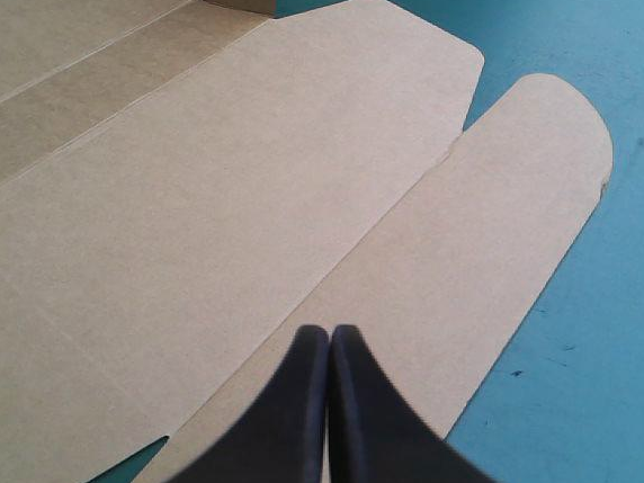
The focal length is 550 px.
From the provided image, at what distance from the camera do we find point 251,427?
0.081 metres

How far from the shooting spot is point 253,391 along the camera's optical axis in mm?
273

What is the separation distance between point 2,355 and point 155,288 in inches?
3.06

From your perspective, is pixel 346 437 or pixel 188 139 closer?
pixel 346 437

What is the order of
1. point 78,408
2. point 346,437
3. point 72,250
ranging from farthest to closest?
1. point 72,250
2. point 78,408
3. point 346,437

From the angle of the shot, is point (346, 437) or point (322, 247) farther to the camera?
point (322, 247)

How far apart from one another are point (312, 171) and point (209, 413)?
0.165m

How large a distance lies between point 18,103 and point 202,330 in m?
0.232

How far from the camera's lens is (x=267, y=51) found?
0.439 meters

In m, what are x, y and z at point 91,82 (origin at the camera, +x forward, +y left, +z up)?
(0.408, 0.169, 0.117)

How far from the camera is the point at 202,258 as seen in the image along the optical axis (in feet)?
1.043

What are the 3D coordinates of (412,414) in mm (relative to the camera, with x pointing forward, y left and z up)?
(86, -14, -26)

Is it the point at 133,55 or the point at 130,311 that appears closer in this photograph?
the point at 130,311

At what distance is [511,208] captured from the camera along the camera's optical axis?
34.9cm

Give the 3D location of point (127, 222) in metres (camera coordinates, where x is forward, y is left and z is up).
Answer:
(0.331, 0.115, 0.011)

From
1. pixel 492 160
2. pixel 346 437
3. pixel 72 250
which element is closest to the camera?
pixel 346 437

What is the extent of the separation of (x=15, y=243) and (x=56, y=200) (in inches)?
1.39

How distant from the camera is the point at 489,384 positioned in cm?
28.0

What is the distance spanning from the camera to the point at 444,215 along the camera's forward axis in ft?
1.129

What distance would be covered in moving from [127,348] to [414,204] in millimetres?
186

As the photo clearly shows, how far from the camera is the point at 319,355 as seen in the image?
0.338 feet

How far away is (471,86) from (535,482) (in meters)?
0.282

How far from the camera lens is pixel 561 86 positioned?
426 millimetres
